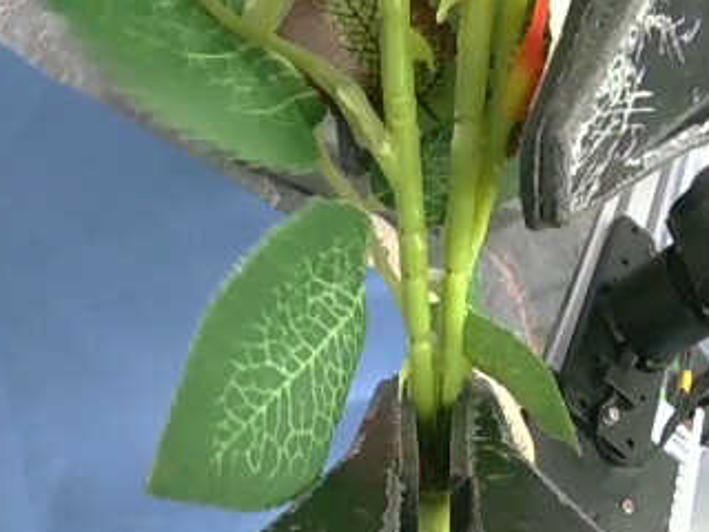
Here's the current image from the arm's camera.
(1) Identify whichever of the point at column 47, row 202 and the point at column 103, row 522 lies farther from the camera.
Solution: point at column 47, row 202
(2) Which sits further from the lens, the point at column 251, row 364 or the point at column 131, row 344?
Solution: point at column 131, row 344
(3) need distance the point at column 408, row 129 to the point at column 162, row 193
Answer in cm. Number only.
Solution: 33.2
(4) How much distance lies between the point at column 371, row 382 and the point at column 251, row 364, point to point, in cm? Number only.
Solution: 31.4
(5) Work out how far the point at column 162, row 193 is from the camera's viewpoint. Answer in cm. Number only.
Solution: 42.9
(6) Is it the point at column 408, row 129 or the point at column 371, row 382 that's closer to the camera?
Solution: point at column 408, row 129
